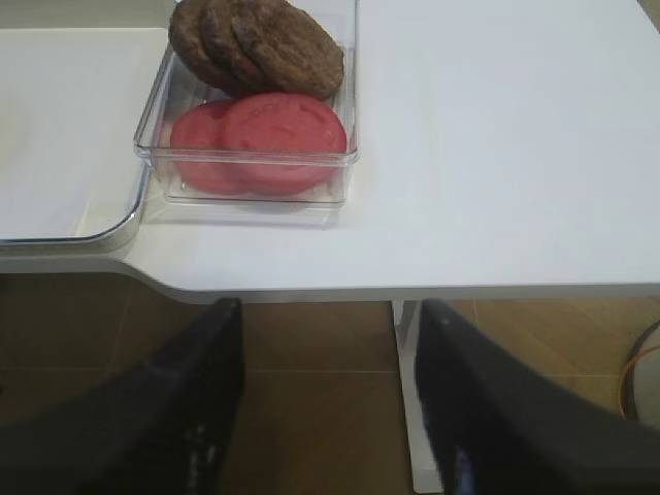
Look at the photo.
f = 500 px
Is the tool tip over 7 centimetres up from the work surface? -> yes
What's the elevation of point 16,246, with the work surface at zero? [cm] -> around 2.2 centimetres
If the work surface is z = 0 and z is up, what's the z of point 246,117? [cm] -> around 3.0 centimetres
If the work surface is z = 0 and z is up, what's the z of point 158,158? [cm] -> around 4.3 centimetres
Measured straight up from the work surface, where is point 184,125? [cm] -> around 1.8 centimetres
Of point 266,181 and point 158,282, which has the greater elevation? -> point 266,181
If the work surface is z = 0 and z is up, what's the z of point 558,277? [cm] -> around 0.0 centimetres
